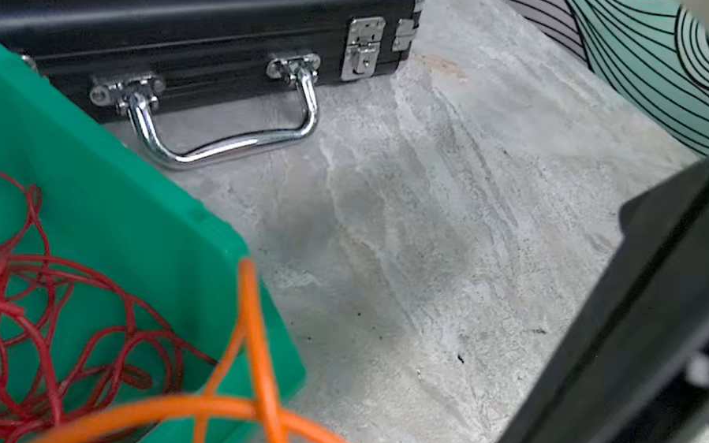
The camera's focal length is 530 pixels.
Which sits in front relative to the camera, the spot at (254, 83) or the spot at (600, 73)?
The spot at (254, 83).
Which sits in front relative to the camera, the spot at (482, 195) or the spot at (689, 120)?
The spot at (482, 195).
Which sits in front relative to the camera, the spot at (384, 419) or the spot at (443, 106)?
The spot at (384, 419).
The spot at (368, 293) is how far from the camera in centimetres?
30.1 centimetres.
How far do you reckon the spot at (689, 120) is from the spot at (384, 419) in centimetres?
47.9 centimetres.
